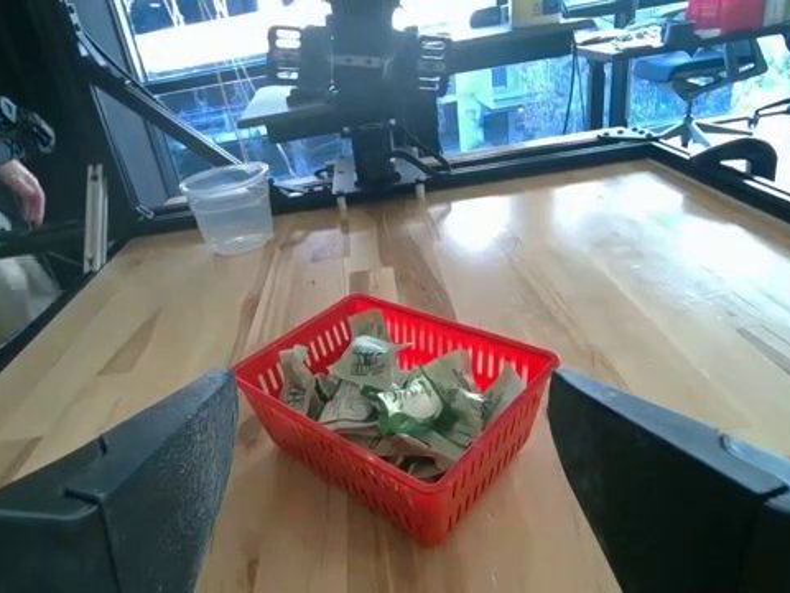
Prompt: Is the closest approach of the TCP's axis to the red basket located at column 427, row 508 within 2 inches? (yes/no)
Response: No

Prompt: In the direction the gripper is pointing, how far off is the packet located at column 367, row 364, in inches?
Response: 7.9

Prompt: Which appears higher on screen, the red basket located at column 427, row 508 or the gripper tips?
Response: The gripper tips

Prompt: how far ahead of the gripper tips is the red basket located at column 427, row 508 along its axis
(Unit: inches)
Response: 3.5

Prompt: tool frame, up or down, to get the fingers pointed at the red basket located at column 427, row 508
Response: down

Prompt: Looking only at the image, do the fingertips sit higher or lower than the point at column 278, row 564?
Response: Higher

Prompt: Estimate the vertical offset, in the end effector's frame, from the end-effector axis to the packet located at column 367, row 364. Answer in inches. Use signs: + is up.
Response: -3.9

